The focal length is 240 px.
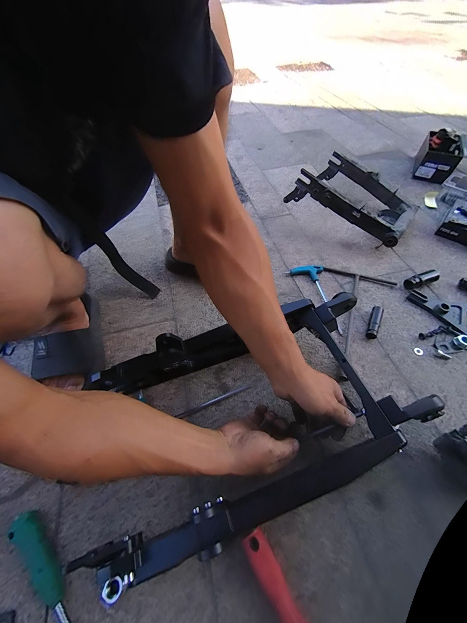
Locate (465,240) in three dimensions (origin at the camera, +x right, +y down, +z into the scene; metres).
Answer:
(0.619, -0.189, 0.635)

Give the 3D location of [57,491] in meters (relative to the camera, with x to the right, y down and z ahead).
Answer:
(-0.268, 0.273, 0.361)

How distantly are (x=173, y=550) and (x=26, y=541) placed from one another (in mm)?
220

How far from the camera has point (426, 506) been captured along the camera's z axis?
0.336 m

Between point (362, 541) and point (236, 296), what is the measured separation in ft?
1.228

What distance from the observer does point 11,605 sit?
0.950 ft

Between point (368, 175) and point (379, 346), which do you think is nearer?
point (379, 346)

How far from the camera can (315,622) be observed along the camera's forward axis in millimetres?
281

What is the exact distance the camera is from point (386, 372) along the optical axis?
1.483 ft

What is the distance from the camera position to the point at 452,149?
768 millimetres

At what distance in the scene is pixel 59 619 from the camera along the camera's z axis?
0.919 ft

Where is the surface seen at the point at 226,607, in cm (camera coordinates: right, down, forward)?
(-0.9, 36.2, 29.1)

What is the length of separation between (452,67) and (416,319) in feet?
7.961

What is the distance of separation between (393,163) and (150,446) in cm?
115.5

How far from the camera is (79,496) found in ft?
1.171

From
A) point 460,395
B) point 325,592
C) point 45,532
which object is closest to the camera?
point 325,592

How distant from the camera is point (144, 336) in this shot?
1.657 ft

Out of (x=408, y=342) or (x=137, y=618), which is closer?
(x=137, y=618)

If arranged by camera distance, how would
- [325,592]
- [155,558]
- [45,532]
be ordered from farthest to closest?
1. [45,532]
2. [325,592]
3. [155,558]

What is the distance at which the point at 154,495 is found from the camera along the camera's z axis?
35.2 centimetres

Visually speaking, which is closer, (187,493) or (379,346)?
(187,493)

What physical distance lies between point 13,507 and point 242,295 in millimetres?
450

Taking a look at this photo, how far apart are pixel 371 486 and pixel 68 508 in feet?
1.471
